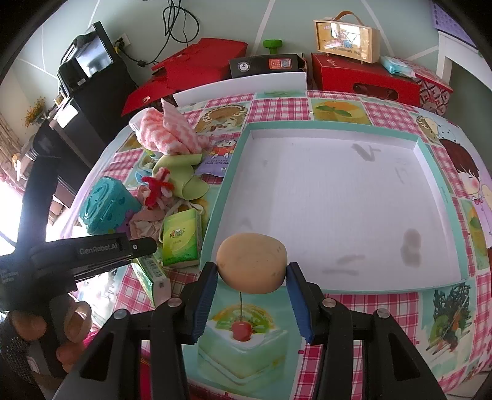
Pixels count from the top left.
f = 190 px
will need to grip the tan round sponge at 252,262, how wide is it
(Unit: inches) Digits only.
1.8
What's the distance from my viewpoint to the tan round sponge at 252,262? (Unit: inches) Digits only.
4.3
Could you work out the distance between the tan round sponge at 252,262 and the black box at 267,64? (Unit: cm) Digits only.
48.0
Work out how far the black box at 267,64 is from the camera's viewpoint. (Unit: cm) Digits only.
35.8
